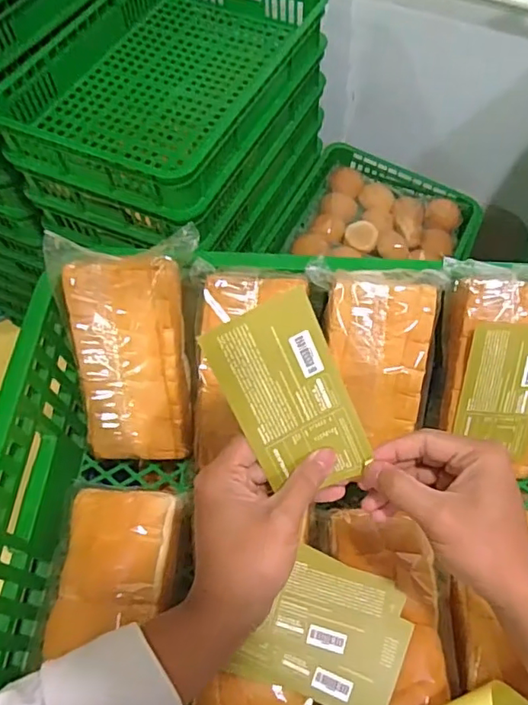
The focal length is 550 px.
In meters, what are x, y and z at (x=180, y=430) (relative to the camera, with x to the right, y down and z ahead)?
(-0.078, 0.075, 0.527)

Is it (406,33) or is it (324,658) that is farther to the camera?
(406,33)

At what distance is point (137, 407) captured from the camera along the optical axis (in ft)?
1.686

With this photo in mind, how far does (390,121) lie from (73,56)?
0.822 meters

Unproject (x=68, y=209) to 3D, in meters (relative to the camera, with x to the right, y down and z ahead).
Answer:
(-0.381, -0.276, 1.143)

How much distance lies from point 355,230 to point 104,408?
975mm

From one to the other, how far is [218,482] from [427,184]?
1.248 meters

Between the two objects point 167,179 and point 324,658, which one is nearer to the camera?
point 324,658

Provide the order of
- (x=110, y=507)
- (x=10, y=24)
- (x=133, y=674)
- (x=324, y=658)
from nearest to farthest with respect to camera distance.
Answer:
(x=133, y=674) < (x=324, y=658) < (x=110, y=507) < (x=10, y=24)

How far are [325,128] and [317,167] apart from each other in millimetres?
271

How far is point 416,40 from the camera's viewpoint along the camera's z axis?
135.6cm

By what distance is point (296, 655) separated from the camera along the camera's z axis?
391 mm

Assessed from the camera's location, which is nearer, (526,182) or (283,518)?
(283,518)

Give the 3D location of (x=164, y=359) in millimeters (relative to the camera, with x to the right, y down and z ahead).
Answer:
(-87, 8, 498)

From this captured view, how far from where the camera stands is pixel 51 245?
0.484 m

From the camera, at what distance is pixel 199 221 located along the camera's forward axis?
1.007 meters

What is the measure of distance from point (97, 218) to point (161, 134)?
20.3cm

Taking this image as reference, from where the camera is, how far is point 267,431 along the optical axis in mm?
350

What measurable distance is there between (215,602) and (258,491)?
0.080 metres

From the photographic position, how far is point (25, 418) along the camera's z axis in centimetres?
48.6

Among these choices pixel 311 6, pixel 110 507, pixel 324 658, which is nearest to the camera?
pixel 324 658

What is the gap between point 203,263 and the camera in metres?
0.500

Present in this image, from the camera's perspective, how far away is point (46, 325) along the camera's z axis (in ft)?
1.702
